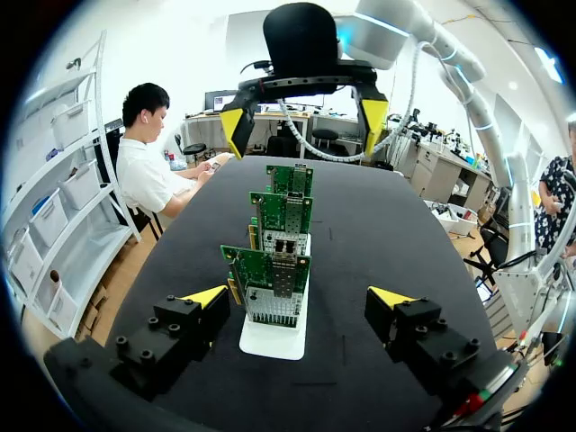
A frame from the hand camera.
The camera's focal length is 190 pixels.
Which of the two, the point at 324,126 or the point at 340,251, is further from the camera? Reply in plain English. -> Of the point at 324,126 and the point at 340,251, the more distant from the viewpoint is the point at 324,126.
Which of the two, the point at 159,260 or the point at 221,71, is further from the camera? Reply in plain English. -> Of the point at 159,260 and the point at 221,71, the more distant from the viewpoint is the point at 221,71.
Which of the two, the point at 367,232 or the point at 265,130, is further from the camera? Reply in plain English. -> Of the point at 367,232 and the point at 265,130, the more distant from the viewpoint is the point at 265,130.
